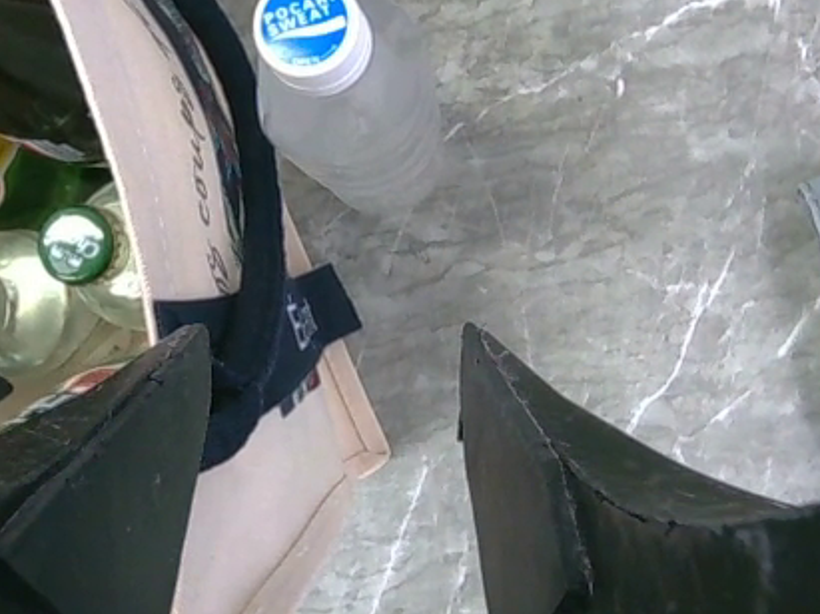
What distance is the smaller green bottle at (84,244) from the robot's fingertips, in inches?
5.5

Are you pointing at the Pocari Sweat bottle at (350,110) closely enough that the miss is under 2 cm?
No.

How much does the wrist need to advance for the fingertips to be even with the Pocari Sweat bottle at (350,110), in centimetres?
10.7

